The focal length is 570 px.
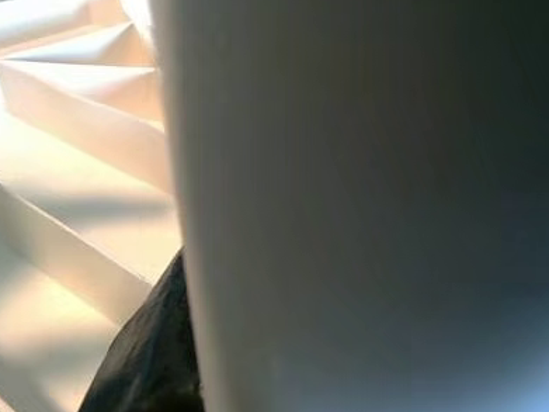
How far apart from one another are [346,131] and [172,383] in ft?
0.11

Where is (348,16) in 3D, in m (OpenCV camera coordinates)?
(0.006, -0.017, 0.048)

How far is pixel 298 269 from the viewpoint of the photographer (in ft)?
0.19

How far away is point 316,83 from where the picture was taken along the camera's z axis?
0.168 ft

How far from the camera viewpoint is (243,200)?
0.06m

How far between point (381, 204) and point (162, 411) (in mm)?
31

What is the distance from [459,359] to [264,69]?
3.5 cm

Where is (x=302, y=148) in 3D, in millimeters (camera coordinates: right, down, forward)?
(3, -6, 54)

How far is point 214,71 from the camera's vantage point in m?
0.05

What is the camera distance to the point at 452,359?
5.8cm

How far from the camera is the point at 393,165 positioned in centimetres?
5.1

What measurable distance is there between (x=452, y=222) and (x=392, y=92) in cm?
1.4

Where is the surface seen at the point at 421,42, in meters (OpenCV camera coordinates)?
(0.013, -0.014, 0.047)

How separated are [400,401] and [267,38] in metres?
0.04

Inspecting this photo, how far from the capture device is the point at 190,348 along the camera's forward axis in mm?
65

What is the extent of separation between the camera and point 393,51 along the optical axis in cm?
4.8

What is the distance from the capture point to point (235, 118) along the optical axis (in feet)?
0.18
